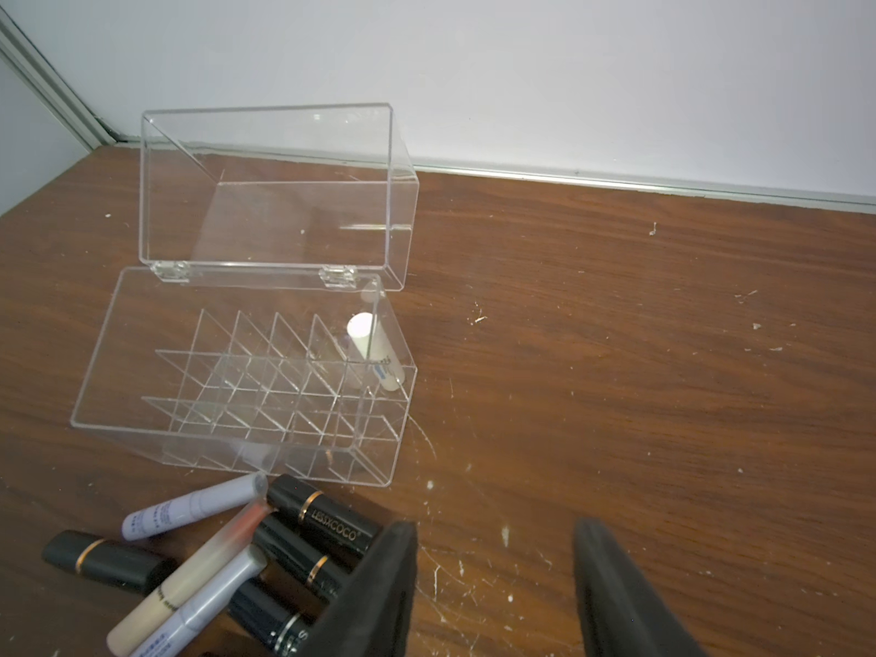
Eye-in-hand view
Along where the gripper points, the separation between its tips and the beige tube near (206,562) is 8 centimeters.
The gripper is lined up with the beige tube near (206,562) once it moves 17 centimeters to the left and 13 centimeters down.
